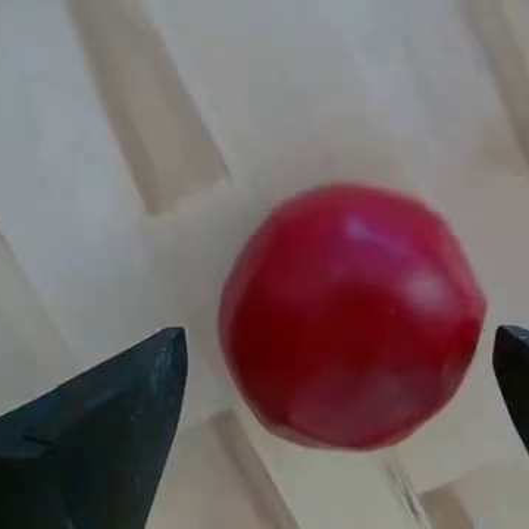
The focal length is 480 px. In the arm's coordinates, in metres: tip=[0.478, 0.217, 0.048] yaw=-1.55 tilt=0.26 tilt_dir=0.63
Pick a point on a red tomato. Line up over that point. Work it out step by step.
Red tomato: pixel (351, 301)
Where the gripper would land: (350, 347)
Error right in the picture ≈ 0.000 m
Error up in the picture ≈ 0.014 m
Picture right, in the arm's axes = (cos(yaw), sin(yaw)) = (cos(-1.55), sin(-1.55)) = (0.021, -1.000)
Picture up, in the arm's axes = (-sin(yaw), cos(yaw)) = (1.000, 0.021)
Move = error right × picture right + error up × picture up = 0.000 × (0.021, -1.000) + 0.014 × (1.000, 0.021) = (0.014, 0.000) m
Target = tip + move = (0.478, 0.217) + (0.014, 0.000) = (0.492, 0.217) m
Distance to move = √(0.014² + 0.000²) = 0.014 m
Already lined up (within 0.02 m)? 0.014 < 0.02, so yes
